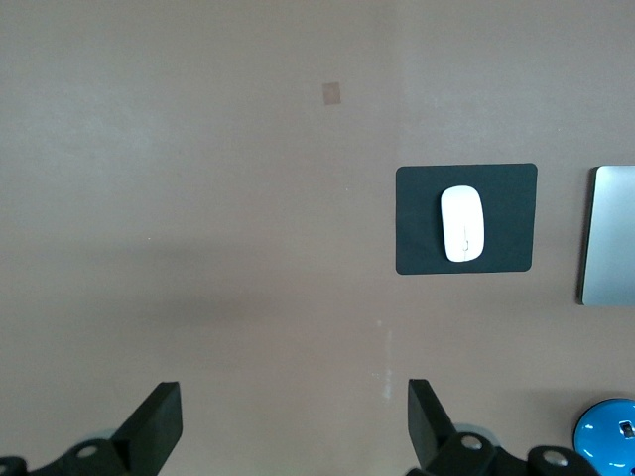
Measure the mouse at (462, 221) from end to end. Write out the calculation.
Actual size ≈ 11.1 cm
Opposite edges: (459, 185), (466, 261)
Size in pixels = √((466 − 459)² + (261 − 185)²) = 76 px
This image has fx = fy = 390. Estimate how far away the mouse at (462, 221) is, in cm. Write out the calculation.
Distance from the camera = focal length × actual size ÷ size in pixels = 390 × 11.1 ÷ 76 = 57.0 cm
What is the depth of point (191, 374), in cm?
62.0
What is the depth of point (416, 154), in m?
0.553
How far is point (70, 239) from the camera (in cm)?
58.2
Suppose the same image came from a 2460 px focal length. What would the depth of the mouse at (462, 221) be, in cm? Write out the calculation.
Distance from the camera = focal length × actual size ÷ size in pixels = 2460 × 11.1 ÷ 76 = 359.3 cm
